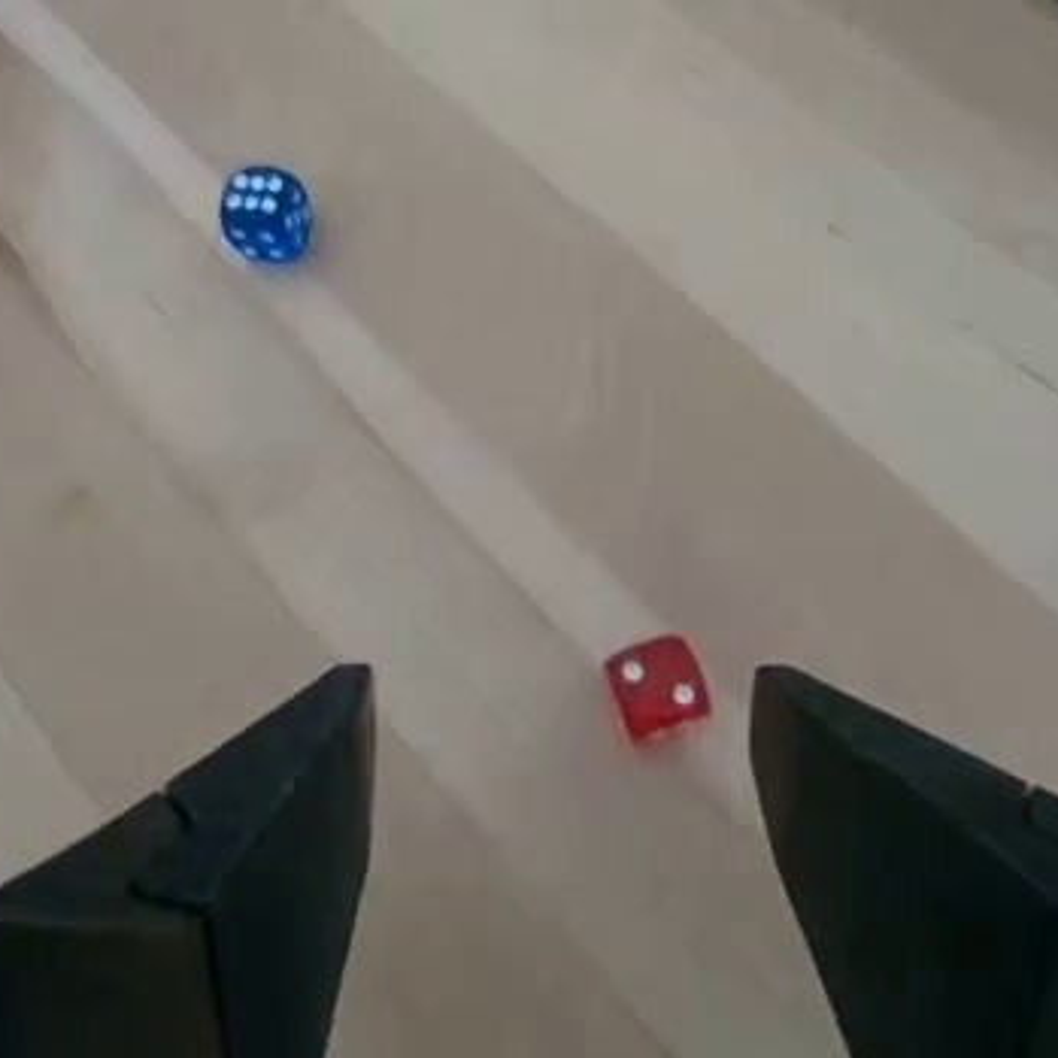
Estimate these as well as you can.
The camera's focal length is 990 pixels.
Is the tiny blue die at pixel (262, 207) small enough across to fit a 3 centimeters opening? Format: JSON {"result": true}
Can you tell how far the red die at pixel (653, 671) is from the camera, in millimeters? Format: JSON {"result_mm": 158}
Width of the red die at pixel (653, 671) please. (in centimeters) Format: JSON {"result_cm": 1.4}
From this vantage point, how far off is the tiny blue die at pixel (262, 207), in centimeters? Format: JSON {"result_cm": 19.1}
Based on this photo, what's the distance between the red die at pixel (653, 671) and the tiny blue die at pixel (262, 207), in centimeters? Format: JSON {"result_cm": 11.6}
